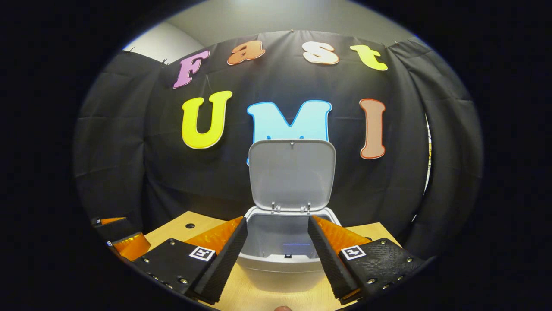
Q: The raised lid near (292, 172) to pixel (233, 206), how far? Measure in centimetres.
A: Approx. 46 centimetres
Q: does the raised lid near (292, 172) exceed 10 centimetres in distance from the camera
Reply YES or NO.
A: YES
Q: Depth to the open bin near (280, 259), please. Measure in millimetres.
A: Approx. 172 millimetres
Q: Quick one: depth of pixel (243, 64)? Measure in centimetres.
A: Approx. 51 centimetres
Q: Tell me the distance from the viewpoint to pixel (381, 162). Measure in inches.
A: Approx. 20 inches
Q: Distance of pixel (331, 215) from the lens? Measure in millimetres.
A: Approx. 282 millimetres
